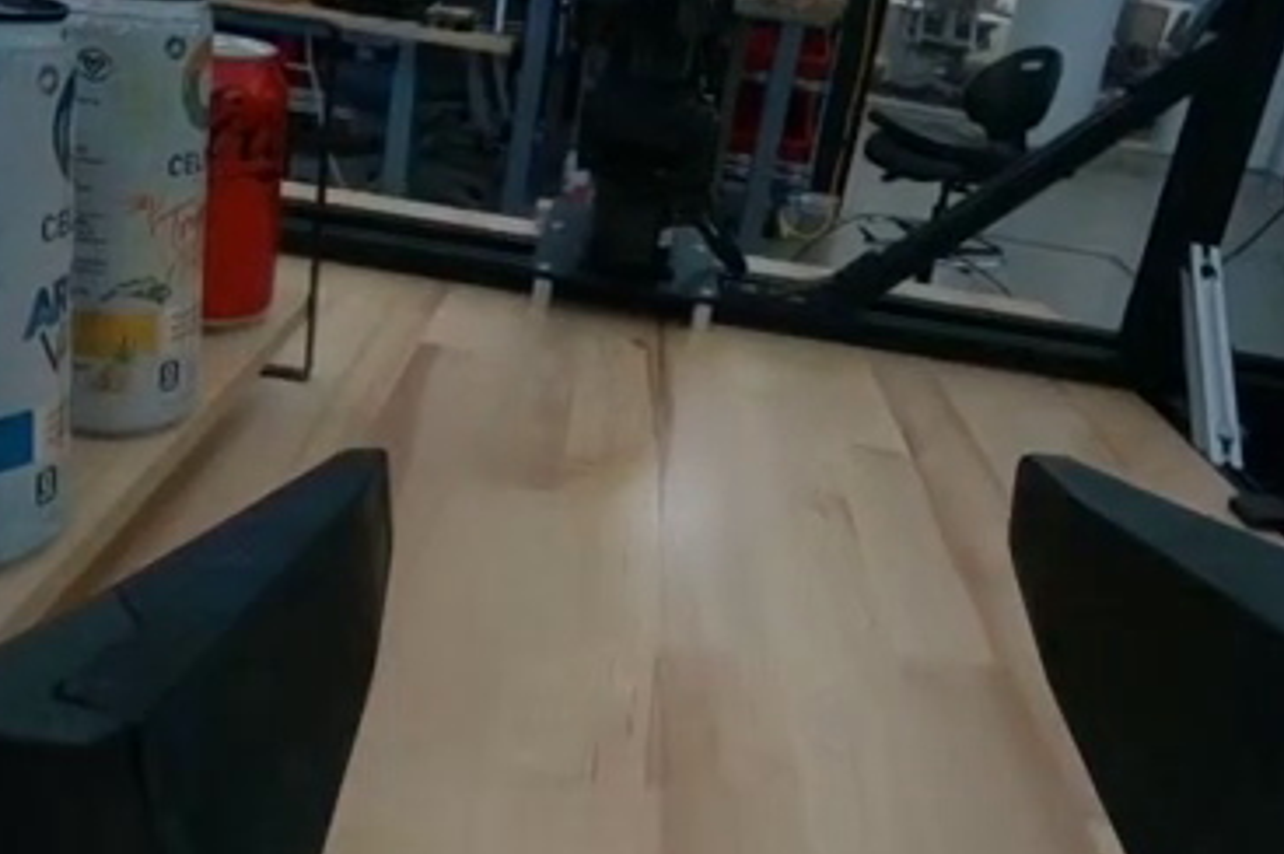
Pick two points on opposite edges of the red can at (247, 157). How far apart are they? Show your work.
Physical size ≈ 12.2 cm
Endpoints: (242, 321), (252, 41)
Apparent size = √((252 − 242)² + (321 − 41)²) = 280 px
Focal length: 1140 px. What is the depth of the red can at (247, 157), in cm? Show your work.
Distance from the camera = focal length × physical size ÷ apparent size = 1140 × 12.2 ÷ 280 = 49.7 cm
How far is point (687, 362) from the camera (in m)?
0.688
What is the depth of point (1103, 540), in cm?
9.1
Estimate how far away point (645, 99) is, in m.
0.703
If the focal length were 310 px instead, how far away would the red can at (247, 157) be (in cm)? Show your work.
Distance from the camera = focal length × physical size ÷ apparent size = 310 × 12.2 ÷ 280 = 13.5 cm
